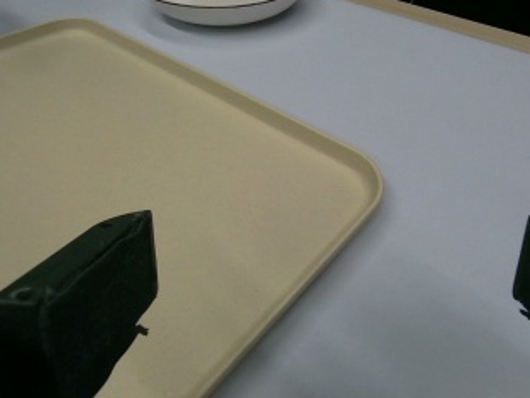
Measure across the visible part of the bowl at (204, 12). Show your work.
Real size ~ 12.6 cm
Edges: (158, 8), (285, 8)
Size in pixels = 285 - 158 = 127 px
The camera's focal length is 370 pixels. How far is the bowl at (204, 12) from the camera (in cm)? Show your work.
Depth = focal length * real size / size in pixels = 370 * 12.6 / 127 = 36.7 cm
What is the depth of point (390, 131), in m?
0.268
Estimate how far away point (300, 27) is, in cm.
38.2
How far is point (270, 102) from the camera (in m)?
0.292
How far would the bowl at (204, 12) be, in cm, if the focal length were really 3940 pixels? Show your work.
Depth = focal length * real size / size in pixels = 3940 * 12.6 / 127 = 390.9 cm
